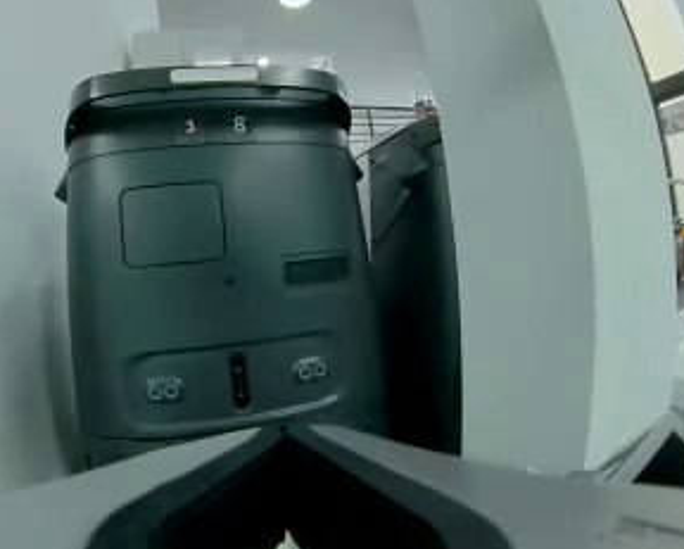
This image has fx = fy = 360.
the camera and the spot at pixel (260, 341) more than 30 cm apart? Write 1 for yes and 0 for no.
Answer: 1
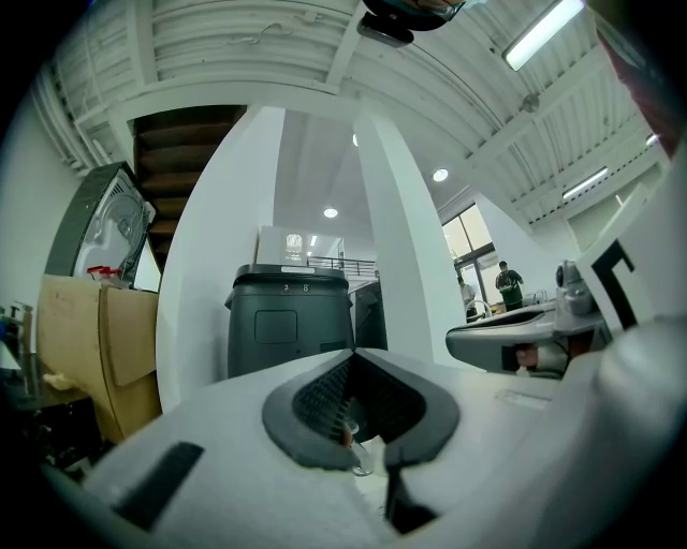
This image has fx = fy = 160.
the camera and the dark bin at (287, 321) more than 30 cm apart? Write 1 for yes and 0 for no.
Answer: 1
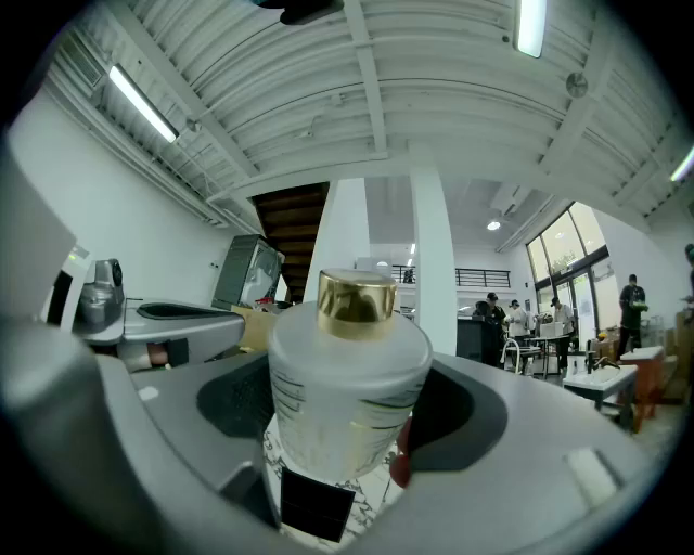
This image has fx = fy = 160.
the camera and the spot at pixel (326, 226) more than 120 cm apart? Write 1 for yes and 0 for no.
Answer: 1
